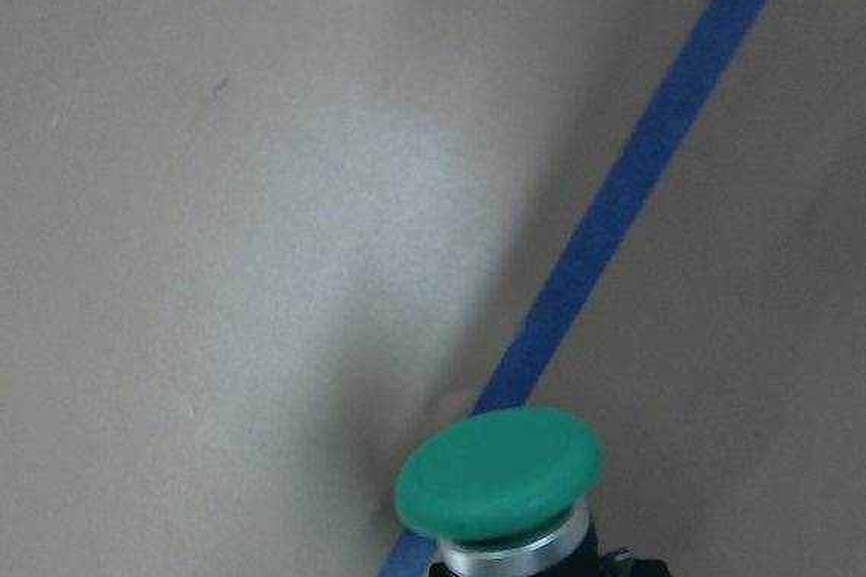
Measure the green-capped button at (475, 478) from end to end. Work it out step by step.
Physical span ≈ 4.0 cm
Opposite edges: (397, 494), (601, 454)
Apparent span = sqrt((601 - 397)^2 + (494 - 454)^2) = 208 px
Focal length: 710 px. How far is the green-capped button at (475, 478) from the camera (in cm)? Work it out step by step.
Distance from the camera = focal length * physical span / apparent span = 710 * 4.0 / 208 = 13.7 cm
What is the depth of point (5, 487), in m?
0.172
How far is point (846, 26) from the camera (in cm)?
13.9
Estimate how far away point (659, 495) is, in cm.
17.1
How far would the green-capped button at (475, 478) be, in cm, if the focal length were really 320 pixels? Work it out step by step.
Distance from the camera = focal length * physical span / apparent span = 320 * 4.0 / 208 = 6.2 cm
